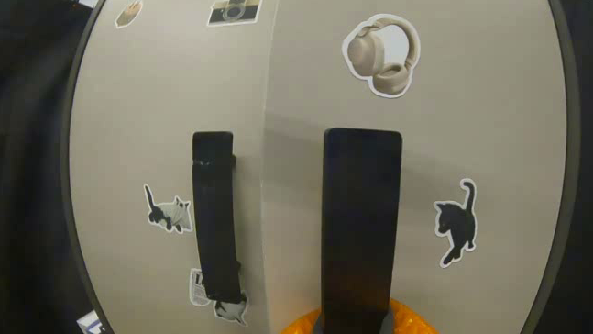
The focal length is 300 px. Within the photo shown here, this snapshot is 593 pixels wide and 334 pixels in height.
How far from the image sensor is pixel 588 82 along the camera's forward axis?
1.854 ft

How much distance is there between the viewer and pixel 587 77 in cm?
56.8

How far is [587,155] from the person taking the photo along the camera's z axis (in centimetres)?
58.3

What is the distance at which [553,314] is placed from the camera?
605mm
